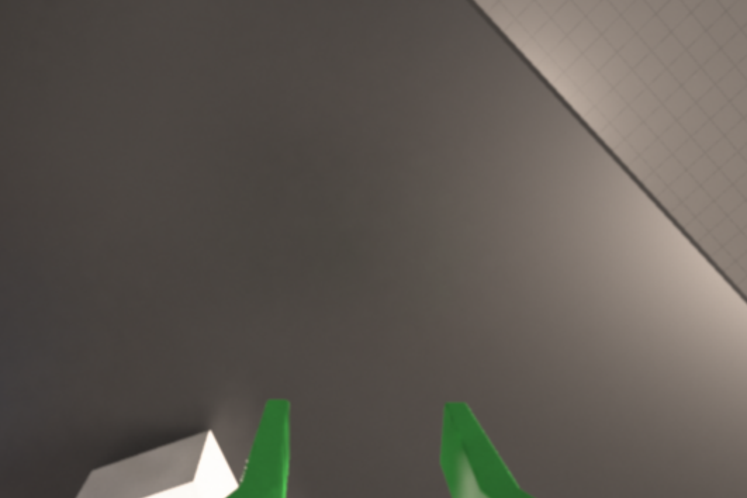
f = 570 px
Question: What's the offset between my fingertips and point 192,262, per axis of my own frame?
Answer: left 4.5 cm, up 2.1 cm and forward 5.2 cm

Question: how far should the hand go to the side and up or down to be in front of point 123,493
Answer: left 6.4 cm and down 4.1 cm

Question: left or right to line up w/ point 694,331?
Answer: right

